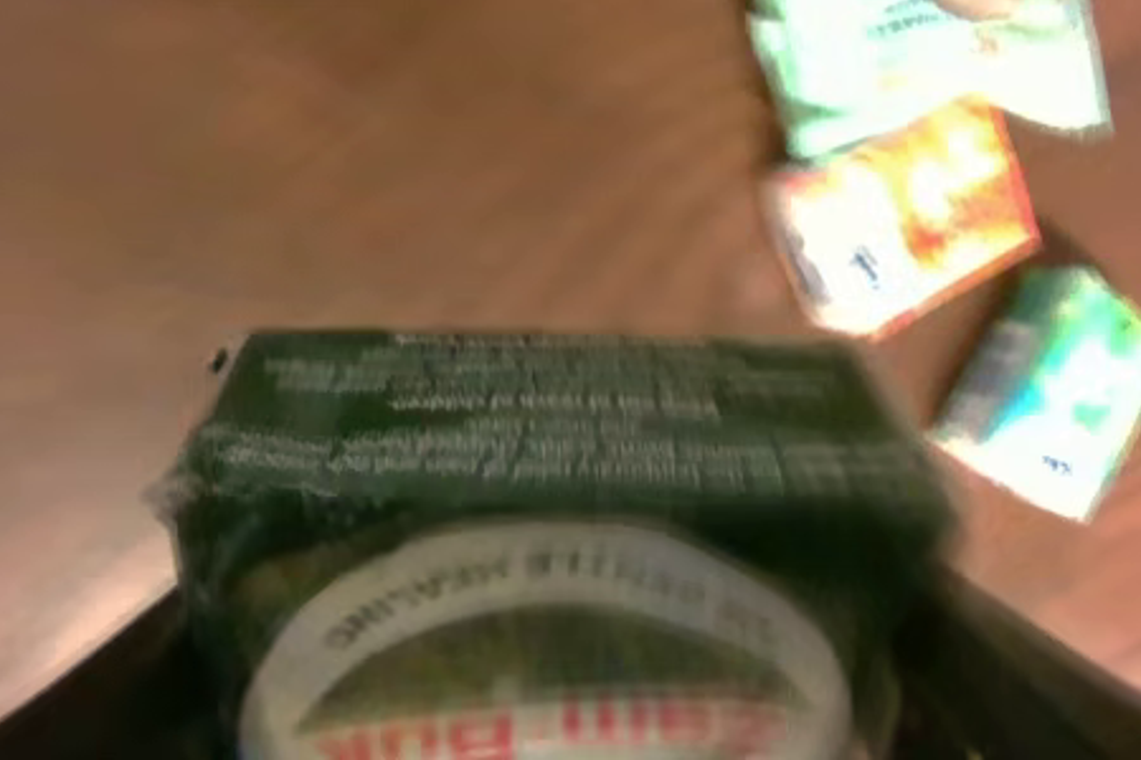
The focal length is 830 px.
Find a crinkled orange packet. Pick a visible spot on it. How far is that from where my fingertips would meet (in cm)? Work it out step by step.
Where the fingertips would meet: at (533, 602), depth: about 9.5 cm
Crinkled orange packet: at (901, 219), depth: about 25.2 cm
Forward = object depth - fingertip depth = 25.2 - 9.5 = 15.7 cm
Right of the fingertips: about 11.3 cm
Down from the fingertips: about -6.0 cm
Straight-line distance = sqrt(forward^2 + right^2 + down^2) = sqrt(15.7^2 + 11.3^2 + (-6.0)^2) = 20.3 cm
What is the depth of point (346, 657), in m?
0.065
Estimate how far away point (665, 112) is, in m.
0.253
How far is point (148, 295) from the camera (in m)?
0.215
